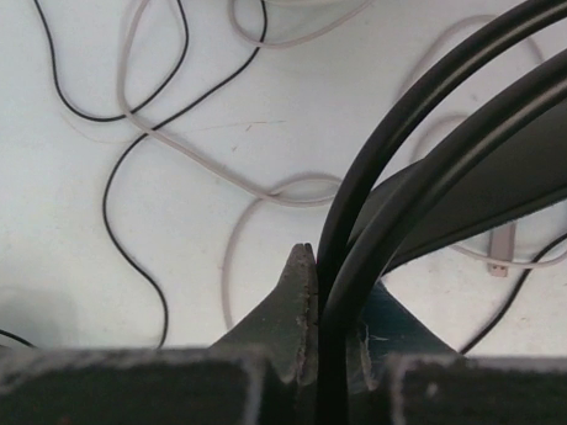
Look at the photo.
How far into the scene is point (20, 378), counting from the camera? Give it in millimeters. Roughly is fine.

36

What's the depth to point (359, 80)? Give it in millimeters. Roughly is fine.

410

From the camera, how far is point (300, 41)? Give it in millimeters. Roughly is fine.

412

